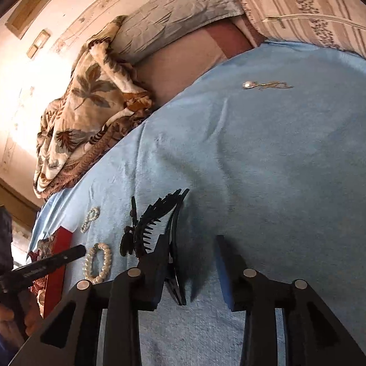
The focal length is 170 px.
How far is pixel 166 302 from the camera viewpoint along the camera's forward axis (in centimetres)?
11.9

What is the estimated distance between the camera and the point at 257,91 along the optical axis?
8.57 inches

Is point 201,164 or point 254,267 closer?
point 254,267

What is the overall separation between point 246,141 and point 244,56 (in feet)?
1.166

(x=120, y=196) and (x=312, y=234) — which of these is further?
(x=120, y=196)

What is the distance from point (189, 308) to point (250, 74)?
1.191 ft

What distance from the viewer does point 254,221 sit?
0.118 m

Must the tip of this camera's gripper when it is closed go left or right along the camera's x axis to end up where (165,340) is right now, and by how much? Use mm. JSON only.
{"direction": "left", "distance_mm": 22}

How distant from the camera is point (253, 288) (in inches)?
2.41

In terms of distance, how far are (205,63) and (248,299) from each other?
1.762 ft

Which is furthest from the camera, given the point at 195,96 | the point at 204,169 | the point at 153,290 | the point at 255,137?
the point at 195,96

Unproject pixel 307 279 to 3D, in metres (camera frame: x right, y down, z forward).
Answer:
(0.074, 0.056, 0.070)

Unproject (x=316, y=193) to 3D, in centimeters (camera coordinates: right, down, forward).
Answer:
(9.7, 0.6, 9.7)

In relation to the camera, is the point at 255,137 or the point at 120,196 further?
the point at 120,196

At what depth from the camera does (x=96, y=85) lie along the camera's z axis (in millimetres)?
401

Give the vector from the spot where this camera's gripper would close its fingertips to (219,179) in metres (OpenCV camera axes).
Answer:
(0.029, -0.049, 0.038)

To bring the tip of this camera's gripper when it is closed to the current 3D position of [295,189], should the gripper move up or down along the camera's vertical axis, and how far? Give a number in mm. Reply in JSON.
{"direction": "up", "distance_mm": 41}

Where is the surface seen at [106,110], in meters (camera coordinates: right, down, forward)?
(-0.236, -0.224, 0.458)

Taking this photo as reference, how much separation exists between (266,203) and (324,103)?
0.146m

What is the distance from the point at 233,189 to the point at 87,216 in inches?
12.27

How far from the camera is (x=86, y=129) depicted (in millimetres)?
459

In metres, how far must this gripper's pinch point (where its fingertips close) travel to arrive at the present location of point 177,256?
0.026

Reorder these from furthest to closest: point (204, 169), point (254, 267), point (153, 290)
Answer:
1. point (204, 169)
2. point (254, 267)
3. point (153, 290)

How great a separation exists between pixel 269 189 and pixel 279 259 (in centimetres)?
5.6

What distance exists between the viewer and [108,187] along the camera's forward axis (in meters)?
0.331

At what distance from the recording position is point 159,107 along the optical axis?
0.483 meters

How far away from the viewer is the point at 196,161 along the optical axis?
0.204 meters
